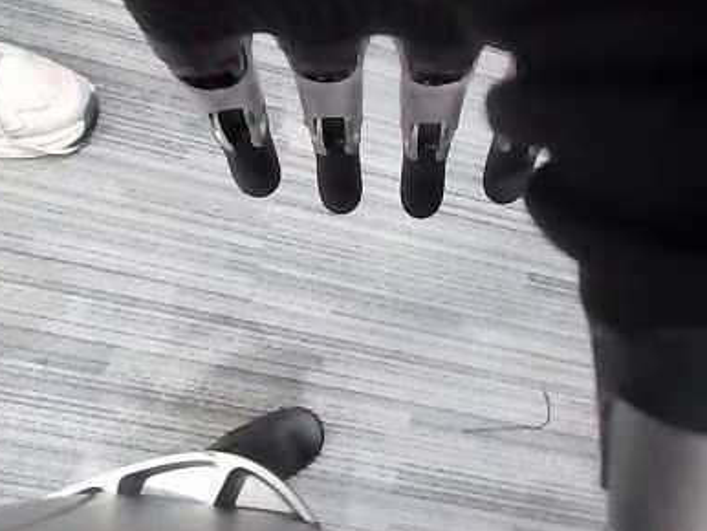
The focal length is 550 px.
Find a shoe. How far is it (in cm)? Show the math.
Position in the image: (284, 438)
Edges: (258, 419), (287, 477)
Span in the image = sqrt((287 - 258)**2 + (477 - 419)**2) = 65 px
True span ~ 6.5 cm
Depth = focal length * true span / span in the image = 550 * 6.5 / 65 = 55.0 cm
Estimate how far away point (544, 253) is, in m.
0.69
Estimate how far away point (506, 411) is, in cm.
62.9
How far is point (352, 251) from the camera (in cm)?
65.0
